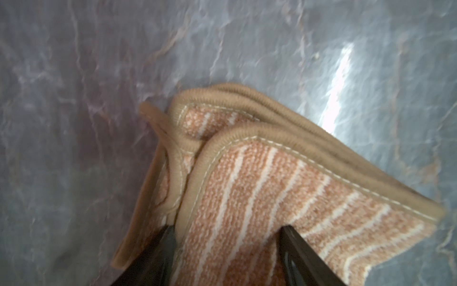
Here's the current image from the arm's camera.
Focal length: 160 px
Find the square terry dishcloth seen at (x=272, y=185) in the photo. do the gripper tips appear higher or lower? lower
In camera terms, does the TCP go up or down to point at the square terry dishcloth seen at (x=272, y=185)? up
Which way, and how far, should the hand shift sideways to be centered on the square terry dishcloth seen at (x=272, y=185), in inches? right: 0.9
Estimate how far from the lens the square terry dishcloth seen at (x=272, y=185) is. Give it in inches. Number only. 3.3
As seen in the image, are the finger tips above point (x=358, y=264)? yes
